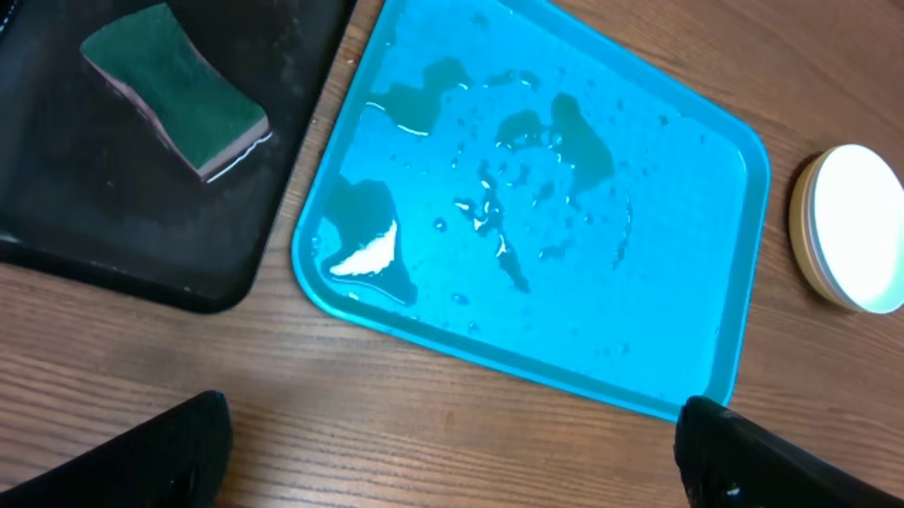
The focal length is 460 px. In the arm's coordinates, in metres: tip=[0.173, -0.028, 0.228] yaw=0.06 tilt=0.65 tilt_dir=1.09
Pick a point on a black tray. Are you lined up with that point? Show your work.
Black tray: pixel (115, 220)
Spot straight below the gripper: (324, 332)
Offset right in the picture ≈ -0.127 m
Offset up in the picture ≈ 0.069 m
Picture right, in the arm's axes = (cos(yaw), sin(yaw)) = (cos(0.06), sin(0.06)) = (0.998, 0.060)
Picture up, in the arm's axes = (-sin(yaw), cos(yaw)) = (-0.060, 0.998)
Move = offset right · picture right + offset up · picture up = -0.127 · (0.998, 0.060) + 0.069 · (-0.060, 0.998) = (-0.131, 0.061) m
New position = tip + move = (0.173, -0.028) + (-0.131, 0.061) = (0.042, 0.033) m
Distance to move = √((-0.131)² + 0.061²) = 0.145 m
Lined up (within 0.02 m)? 0.145 ≥ 0.02, so no
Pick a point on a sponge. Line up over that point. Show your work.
Sponge: pixel (208, 122)
Spot straight below the gripper: (324, 332)
Offset right in the picture ≈ -0.076 m
Offset up in the picture ≈ 0.129 m
Picture right, in the arm's axes = (cos(yaw), sin(yaw)) = (cos(0.06), sin(0.06)) = (0.998, 0.060)
Picture up, in the arm's axes = (-sin(yaw), cos(yaw)) = (-0.060, 0.998)
Move = offset right · picture right + offset up · picture up = -0.076 · (0.998, 0.060) + 0.129 · (-0.060, 0.998) = (-0.084, 0.124) m
New position = tip + move = (0.173, -0.028) + (-0.084, 0.124) = (0.089, 0.096) m
Distance to move = √((-0.084)² + 0.124²) = 0.150 m
Lined up already (within 0.02 m)? 0.150 ≥ 0.02, so no
